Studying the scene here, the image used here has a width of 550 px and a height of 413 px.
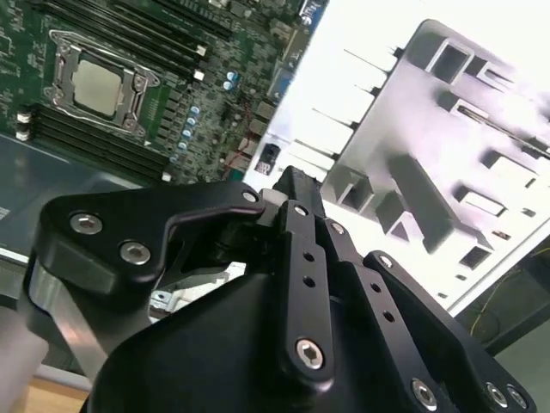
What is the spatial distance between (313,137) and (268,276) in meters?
0.293

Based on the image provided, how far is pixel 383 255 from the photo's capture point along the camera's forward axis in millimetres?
125

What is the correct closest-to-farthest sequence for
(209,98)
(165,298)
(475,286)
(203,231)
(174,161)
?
(203,231) → (165,298) → (209,98) → (174,161) → (475,286)

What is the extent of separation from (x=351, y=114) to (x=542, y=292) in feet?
5.880

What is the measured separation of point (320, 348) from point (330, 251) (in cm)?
5.1

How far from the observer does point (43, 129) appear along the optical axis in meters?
0.349

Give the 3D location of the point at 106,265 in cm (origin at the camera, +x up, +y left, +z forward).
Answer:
(-1.2, 3.3, 6.8)

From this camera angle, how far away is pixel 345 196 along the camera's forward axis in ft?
1.162

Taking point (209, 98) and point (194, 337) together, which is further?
point (209, 98)

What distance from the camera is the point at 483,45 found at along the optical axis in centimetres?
31.2

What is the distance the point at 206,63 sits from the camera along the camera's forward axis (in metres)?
0.304

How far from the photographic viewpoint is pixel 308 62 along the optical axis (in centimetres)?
16.9

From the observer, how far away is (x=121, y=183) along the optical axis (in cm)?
38.1

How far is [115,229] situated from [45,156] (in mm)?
352

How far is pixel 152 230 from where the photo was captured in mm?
82

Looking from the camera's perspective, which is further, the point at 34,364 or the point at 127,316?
the point at 34,364

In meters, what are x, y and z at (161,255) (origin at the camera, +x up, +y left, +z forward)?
(-0.012, 0.025, 0.077)

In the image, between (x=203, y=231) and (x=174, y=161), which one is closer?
(x=203, y=231)

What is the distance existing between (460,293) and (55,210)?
20.91 inches

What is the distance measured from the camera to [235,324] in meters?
0.073

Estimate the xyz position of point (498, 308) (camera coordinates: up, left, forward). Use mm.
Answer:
(-513, -1100, 1652)

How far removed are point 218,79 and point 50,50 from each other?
0.515 ft

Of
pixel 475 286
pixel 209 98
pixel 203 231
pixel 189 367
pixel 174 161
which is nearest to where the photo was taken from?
pixel 189 367
